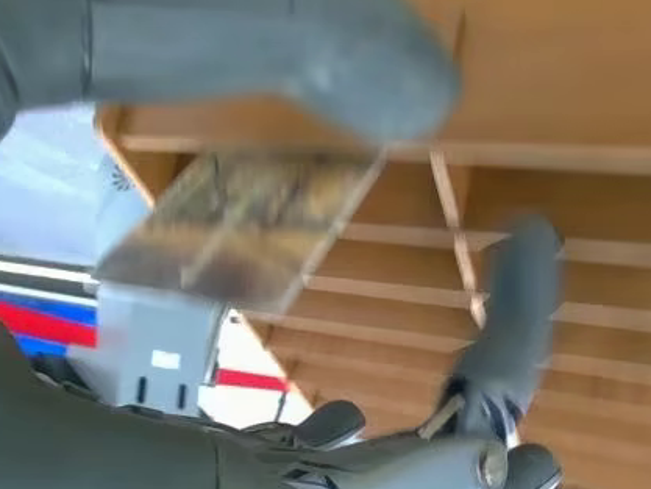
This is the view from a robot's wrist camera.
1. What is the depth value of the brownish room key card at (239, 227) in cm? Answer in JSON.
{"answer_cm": 16.0}
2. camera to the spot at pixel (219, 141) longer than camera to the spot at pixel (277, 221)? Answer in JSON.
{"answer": true}
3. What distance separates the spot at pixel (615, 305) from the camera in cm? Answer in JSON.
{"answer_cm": 16.4}
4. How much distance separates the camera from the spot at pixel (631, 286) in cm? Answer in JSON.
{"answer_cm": 16.3}
